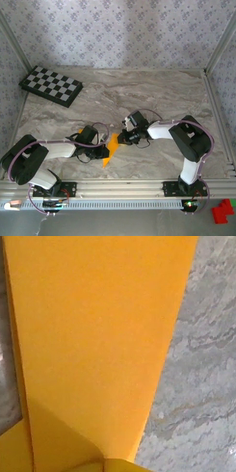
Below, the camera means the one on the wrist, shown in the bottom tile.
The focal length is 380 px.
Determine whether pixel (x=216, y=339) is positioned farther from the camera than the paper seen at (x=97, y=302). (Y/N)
Y
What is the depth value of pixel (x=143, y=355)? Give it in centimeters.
8.7 centimeters
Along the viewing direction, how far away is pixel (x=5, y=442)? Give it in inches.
2.8 inches
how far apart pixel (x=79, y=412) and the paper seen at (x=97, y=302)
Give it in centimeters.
2.3 centimeters
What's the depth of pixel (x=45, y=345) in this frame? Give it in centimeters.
6.8 centimeters
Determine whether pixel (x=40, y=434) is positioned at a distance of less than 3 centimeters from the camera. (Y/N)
N
